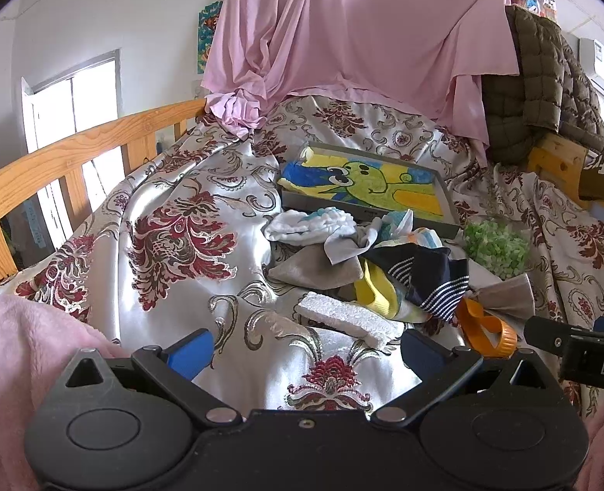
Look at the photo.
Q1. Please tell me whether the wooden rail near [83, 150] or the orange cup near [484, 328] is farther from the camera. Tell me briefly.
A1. I think the wooden rail.

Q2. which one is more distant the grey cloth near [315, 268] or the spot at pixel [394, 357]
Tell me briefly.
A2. The grey cloth near [315, 268] is the more distant one.

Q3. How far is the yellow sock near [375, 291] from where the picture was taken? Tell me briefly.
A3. The yellow sock near [375, 291] sits about 29.7 centimeters away.

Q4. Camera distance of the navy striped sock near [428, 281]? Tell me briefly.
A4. 29.6 centimeters or so.

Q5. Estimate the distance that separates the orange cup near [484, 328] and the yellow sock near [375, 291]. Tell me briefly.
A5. Looks like 14.8 centimeters.

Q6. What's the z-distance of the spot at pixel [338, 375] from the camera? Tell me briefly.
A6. The spot at pixel [338, 375] sits about 22.0 centimeters away.

